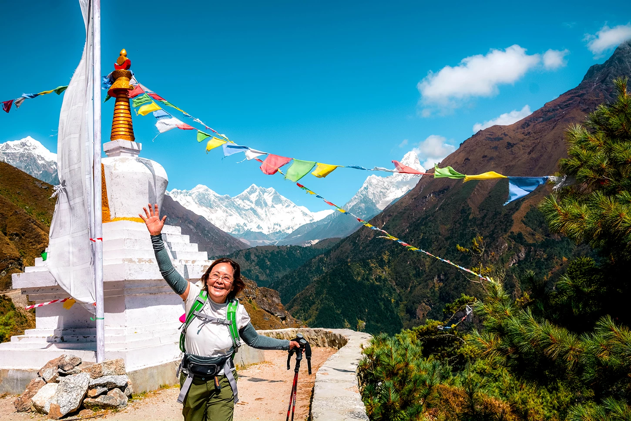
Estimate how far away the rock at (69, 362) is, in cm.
691.8
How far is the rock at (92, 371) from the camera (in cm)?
678.9
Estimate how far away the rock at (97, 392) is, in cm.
657.4
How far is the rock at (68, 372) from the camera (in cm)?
687.5
